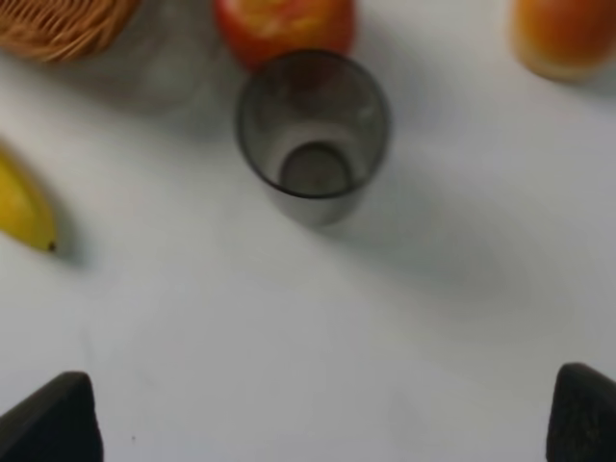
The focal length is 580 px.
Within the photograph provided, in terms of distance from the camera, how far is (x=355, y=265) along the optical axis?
0.355 metres

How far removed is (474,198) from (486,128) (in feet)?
0.154

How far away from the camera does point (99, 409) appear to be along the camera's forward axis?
34.0 cm

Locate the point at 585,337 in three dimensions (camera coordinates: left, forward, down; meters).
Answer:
(-0.163, 0.351, 0.062)

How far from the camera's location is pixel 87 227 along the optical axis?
354 millimetres

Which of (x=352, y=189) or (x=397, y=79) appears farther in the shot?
(x=397, y=79)

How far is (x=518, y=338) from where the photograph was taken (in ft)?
1.147

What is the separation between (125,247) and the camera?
0.353 m

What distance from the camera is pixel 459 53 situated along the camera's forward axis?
0.383m

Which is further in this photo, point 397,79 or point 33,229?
point 397,79

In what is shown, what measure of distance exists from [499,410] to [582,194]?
14.1cm

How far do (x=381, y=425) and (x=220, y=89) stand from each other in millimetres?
227

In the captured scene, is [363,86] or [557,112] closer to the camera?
[363,86]

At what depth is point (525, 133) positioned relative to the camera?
1.223 feet

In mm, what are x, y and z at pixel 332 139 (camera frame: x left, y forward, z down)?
(-13, 351, -56)

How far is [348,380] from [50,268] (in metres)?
0.189

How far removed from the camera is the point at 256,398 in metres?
0.341
